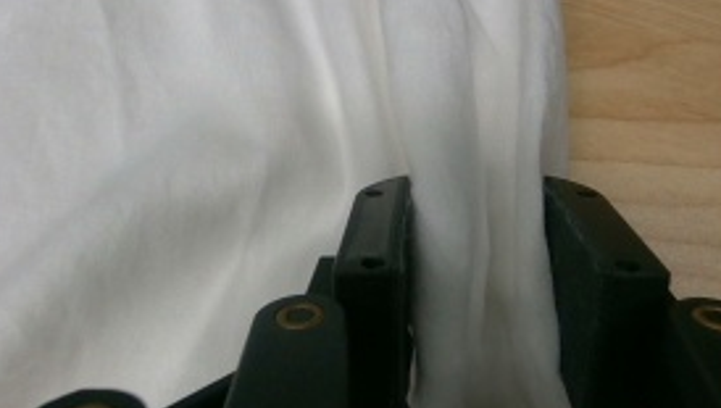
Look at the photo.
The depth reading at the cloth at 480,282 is 9.4 cm.
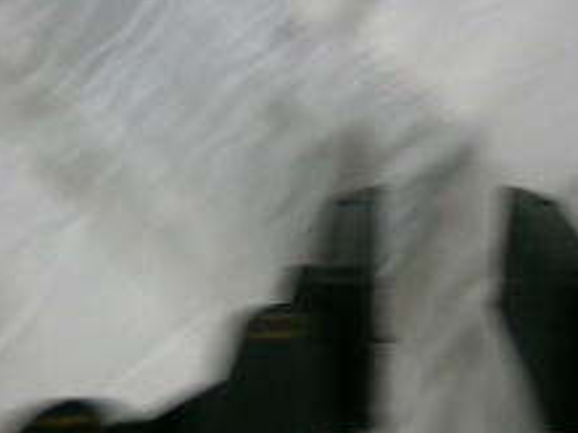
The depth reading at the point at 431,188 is 20.1 cm.
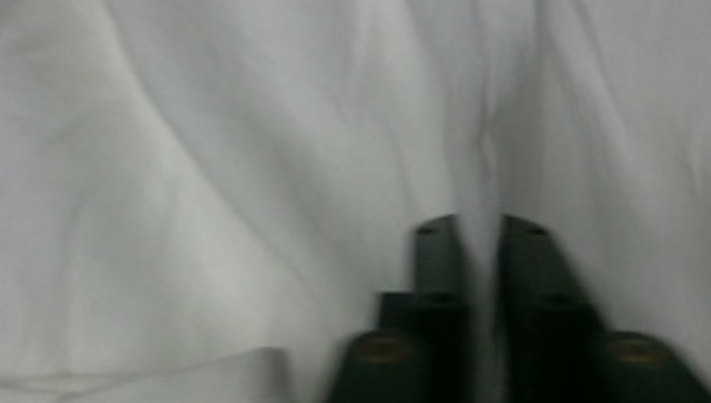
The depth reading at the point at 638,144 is 13.3 cm.
